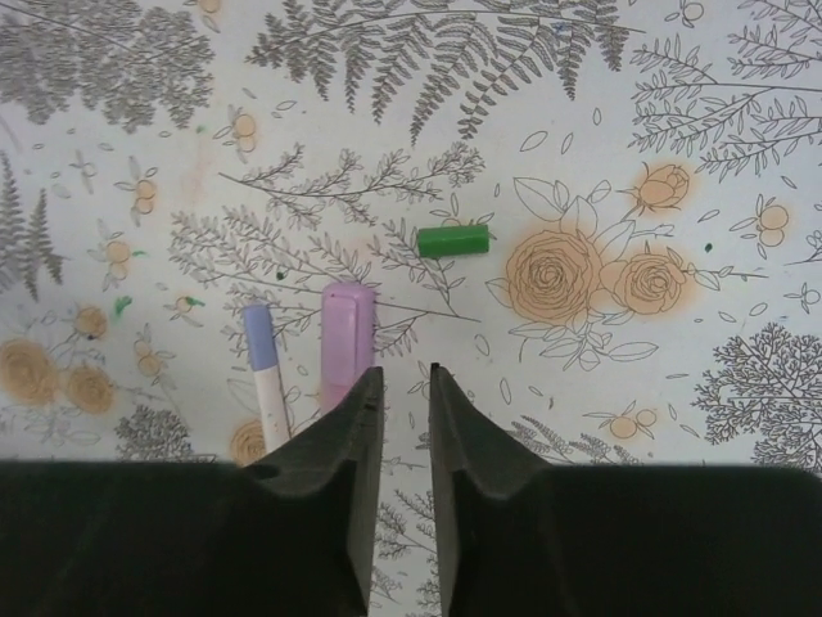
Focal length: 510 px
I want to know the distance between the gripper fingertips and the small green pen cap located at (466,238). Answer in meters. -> About 0.086m.
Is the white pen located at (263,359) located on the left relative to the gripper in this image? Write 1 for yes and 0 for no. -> 1
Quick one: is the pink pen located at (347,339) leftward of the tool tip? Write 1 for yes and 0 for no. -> 1
